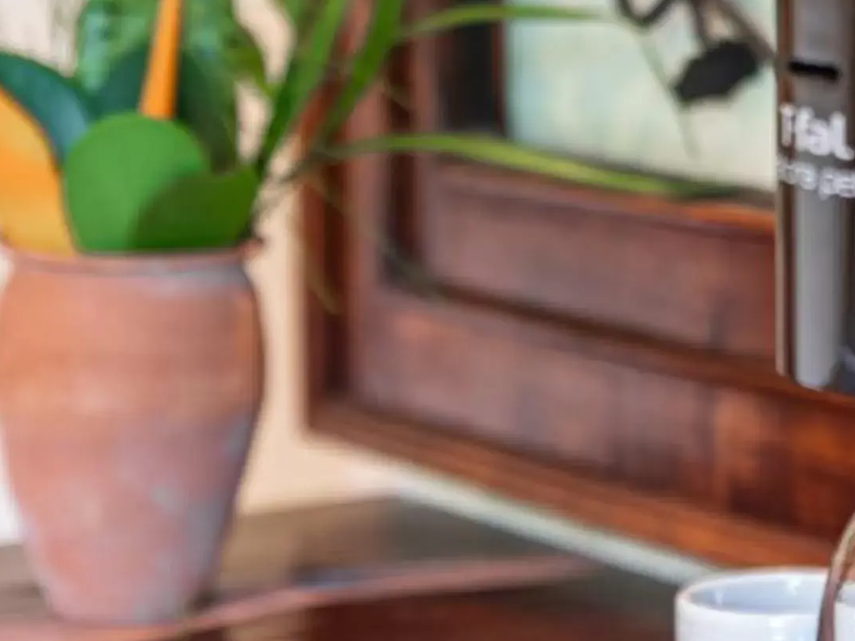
Input: What's the distance to the terracotta pot from the camera position?
[1] 3.3 metres
[2] 1.8 metres
Output: [2]
